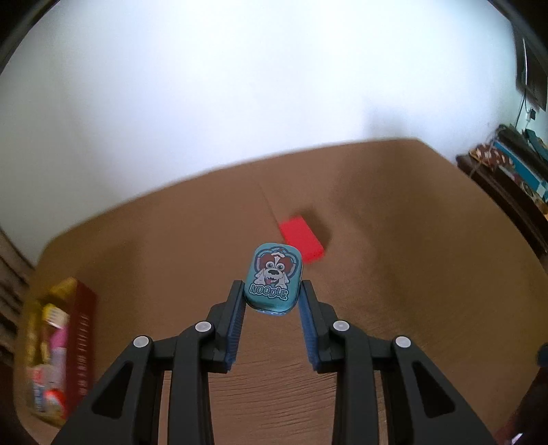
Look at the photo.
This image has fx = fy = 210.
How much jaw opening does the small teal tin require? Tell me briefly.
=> 1.1 inches wide.
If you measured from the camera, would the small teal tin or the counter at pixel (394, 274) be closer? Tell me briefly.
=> Closer: the small teal tin
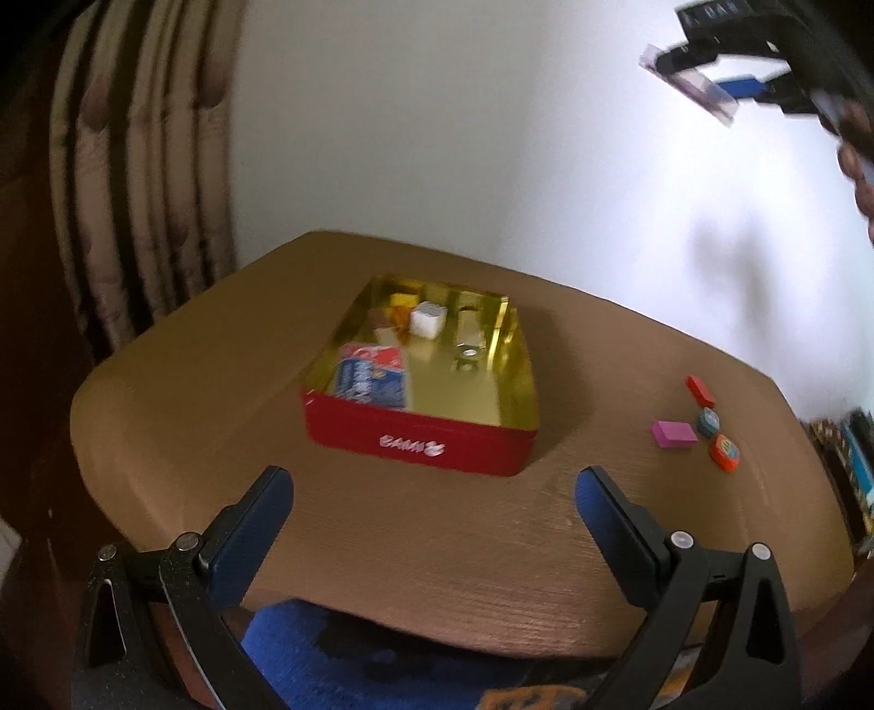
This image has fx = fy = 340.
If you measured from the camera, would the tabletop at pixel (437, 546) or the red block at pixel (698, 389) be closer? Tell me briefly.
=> Closer: the tabletop
